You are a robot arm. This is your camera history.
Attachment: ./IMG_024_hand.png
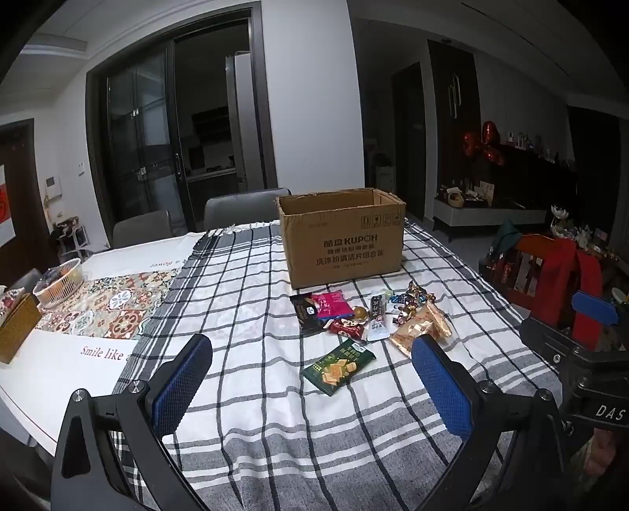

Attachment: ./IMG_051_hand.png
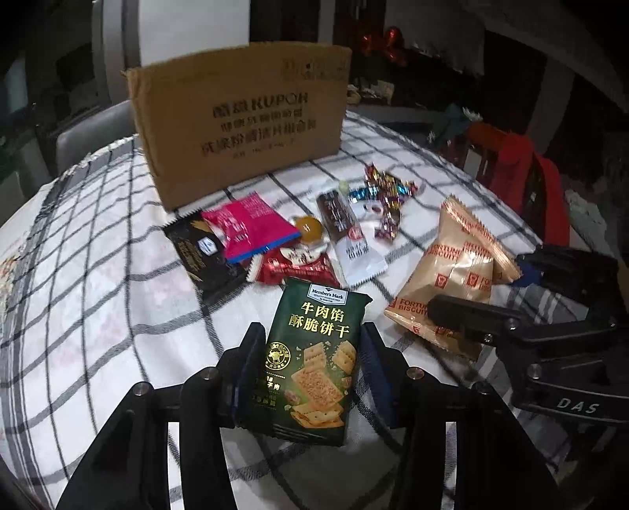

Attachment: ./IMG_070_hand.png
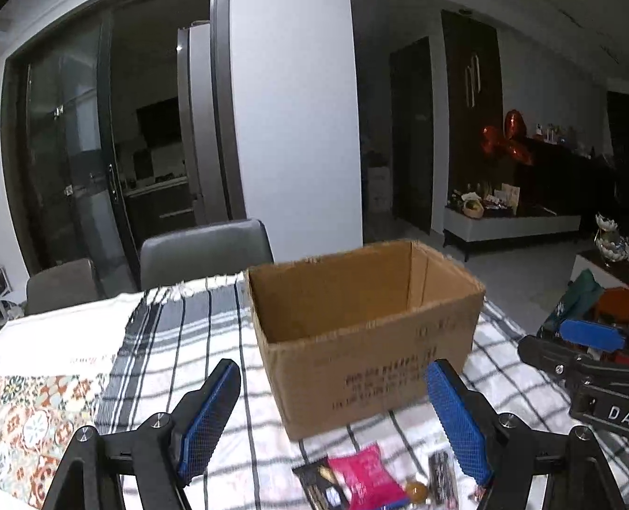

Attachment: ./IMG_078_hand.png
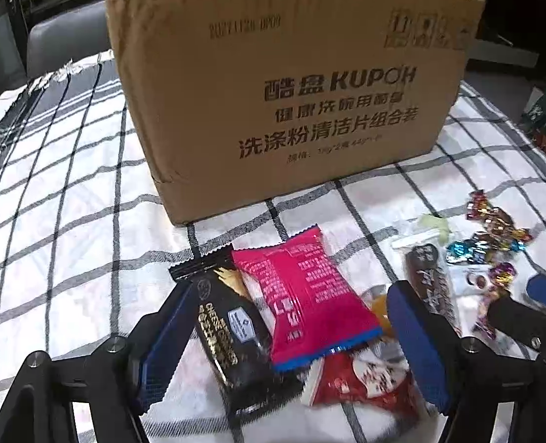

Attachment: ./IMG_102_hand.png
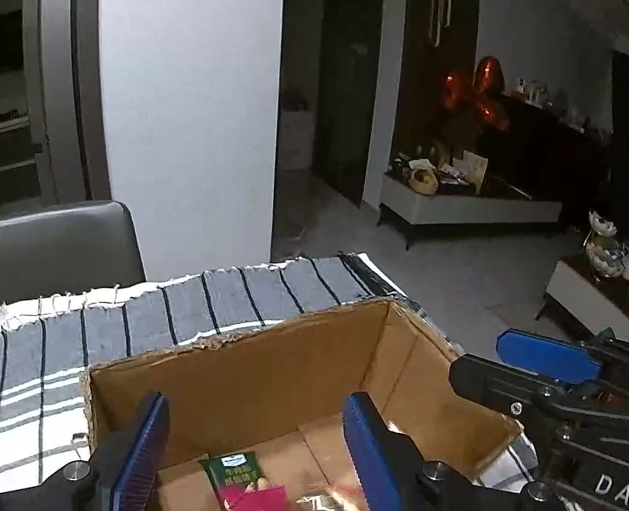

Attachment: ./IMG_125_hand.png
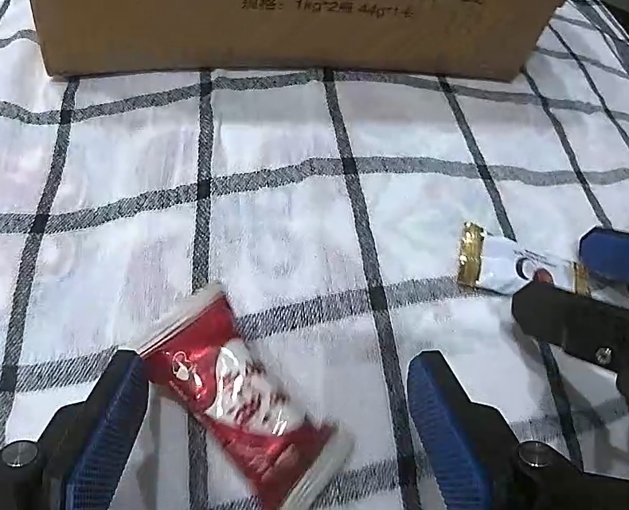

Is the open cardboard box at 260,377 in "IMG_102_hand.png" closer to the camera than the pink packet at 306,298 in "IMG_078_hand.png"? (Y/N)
N.

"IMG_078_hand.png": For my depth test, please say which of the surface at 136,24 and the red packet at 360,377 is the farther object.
red packet at 360,377

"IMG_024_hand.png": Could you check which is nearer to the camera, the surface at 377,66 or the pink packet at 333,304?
pink packet at 333,304

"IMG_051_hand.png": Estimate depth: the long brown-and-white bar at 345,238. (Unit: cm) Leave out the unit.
18.2

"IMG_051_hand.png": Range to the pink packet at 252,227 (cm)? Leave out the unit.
17.3

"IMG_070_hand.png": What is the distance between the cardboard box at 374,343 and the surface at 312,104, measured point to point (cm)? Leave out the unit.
130.2

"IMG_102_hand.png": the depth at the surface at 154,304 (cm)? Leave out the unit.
48.6

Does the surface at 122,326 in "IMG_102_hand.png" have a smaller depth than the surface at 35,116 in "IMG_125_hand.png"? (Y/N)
N.

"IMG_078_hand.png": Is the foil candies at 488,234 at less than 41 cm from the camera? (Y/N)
Y.

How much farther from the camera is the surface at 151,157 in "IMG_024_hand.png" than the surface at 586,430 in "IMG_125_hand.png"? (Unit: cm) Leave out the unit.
127.4

